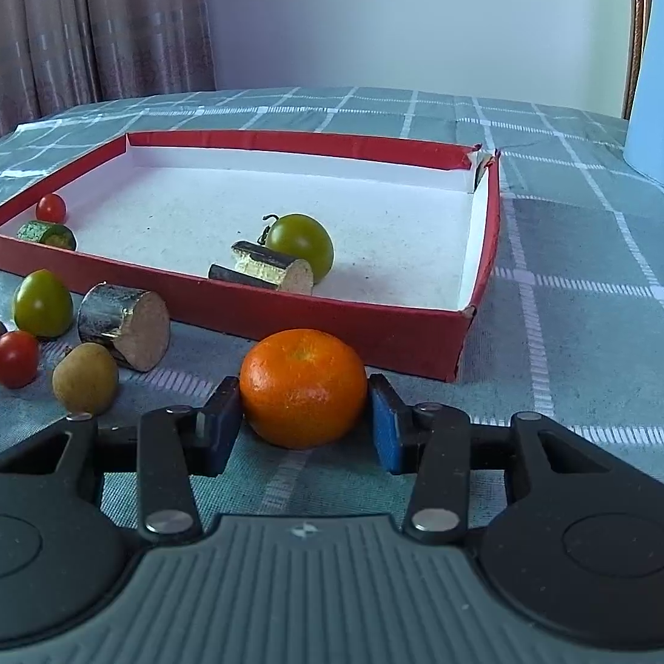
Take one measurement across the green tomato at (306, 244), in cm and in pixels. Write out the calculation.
True size: about 3.5 cm
Endpoints: (275, 221), (332, 263)
Size in pixels = sqrt((332 - 275)^2 + (263 - 221)^2) = 71 px
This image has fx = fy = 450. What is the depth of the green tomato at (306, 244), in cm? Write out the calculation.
Distance from the camera = focal length * true size / size in pixels = 450 * 3.5 / 71 = 22.2 cm
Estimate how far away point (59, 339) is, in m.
0.205
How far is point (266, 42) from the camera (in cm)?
122.9
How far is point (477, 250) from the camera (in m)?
0.226
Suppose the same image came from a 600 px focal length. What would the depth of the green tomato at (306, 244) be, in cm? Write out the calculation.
Distance from the camera = focal length * true size / size in pixels = 600 * 3.5 / 71 = 29.6 cm
